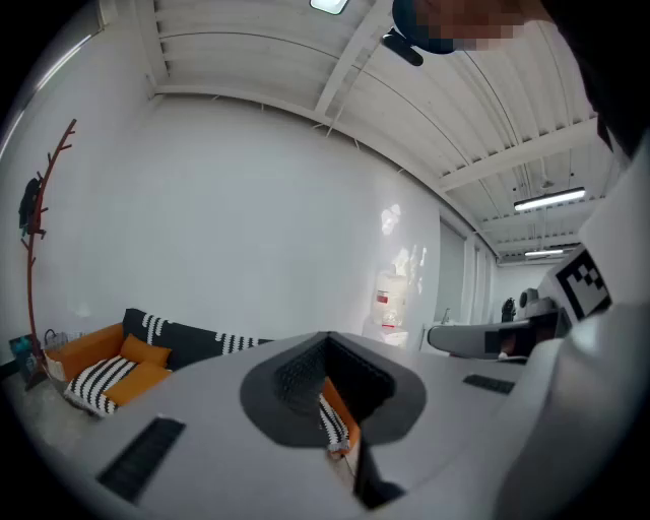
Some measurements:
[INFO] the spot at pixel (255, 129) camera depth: 103 cm
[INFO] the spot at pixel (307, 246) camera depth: 115 cm
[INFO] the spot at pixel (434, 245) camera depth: 174 cm
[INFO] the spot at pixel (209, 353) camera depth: 77 cm
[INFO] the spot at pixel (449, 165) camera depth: 137 cm
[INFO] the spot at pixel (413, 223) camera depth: 161 cm
